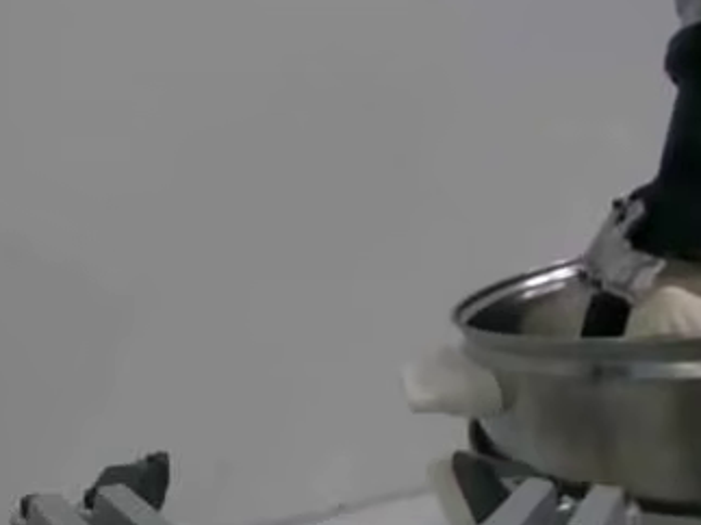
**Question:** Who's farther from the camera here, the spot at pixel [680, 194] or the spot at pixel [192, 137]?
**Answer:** spot at pixel [192, 137]

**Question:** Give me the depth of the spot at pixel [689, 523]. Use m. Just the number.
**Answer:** 0.281

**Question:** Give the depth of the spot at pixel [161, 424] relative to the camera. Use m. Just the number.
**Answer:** 0.672

